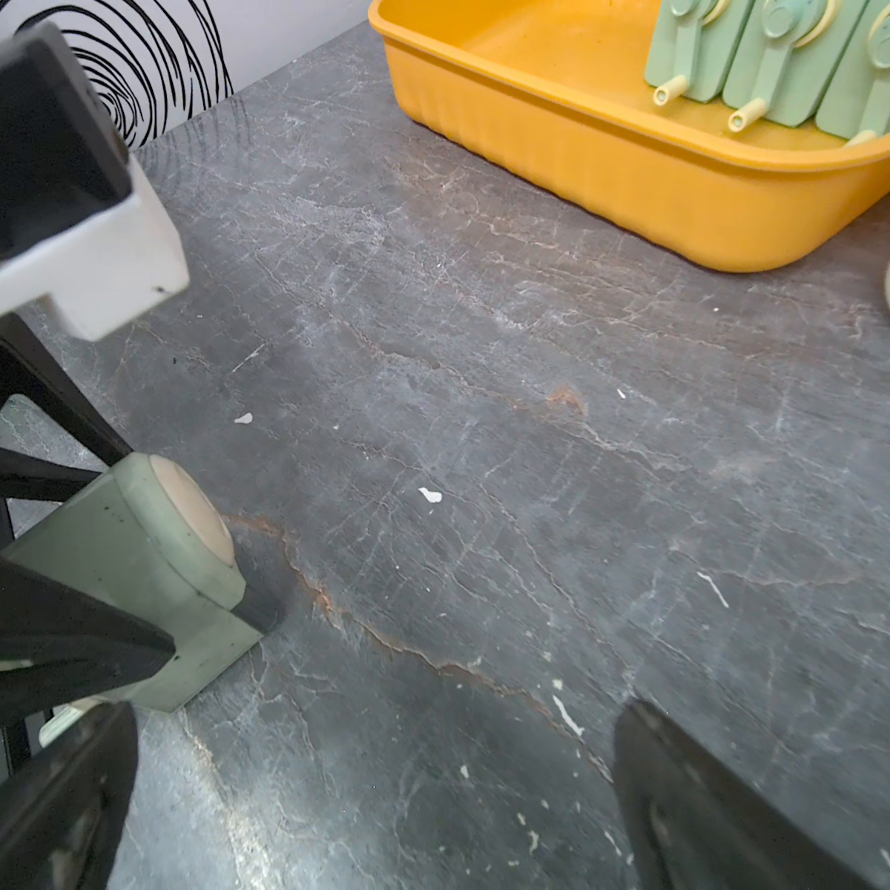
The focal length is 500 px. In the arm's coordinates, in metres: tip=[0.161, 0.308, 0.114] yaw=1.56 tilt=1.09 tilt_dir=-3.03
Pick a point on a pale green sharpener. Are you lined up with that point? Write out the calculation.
Pale green sharpener: at (686, 63)
Where the gripper would land if lowered vertically: (437, 771)
Error right in the picture ≈ 0.187 m
Error up in the picture ≈ 0.358 m
Picture right, in the arm's axes = (cos(yaw), sin(yaw)) = (cos(1.56), sin(1.56)) = (0.011, 1.000)
Picture up, in the arm's axes = (-sin(yaw), cos(yaw)) = (-1.000, 0.011)
Move = error right × picture right + error up × picture up = 0.187 × (0.011, 1.000) + 0.358 × (-1.000, 0.011) = (-0.356, 0.191) m
Target = tip + move = (0.161, 0.308) + (-0.356, 0.191) = (-0.195, 0.499) m
Length of the move = √((-0.356)² + 0.191²) = 0.404 m
Lined up (within 0.02 m)? 0.404 ≥ 0.02, so no
